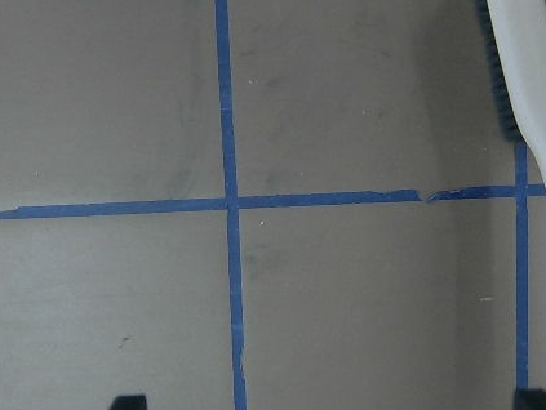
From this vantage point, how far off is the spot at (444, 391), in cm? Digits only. 50.6
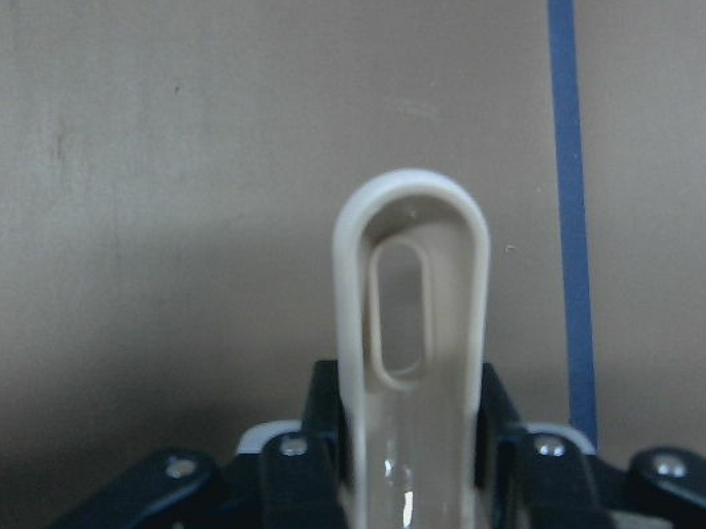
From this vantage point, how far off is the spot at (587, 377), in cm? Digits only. 21.8
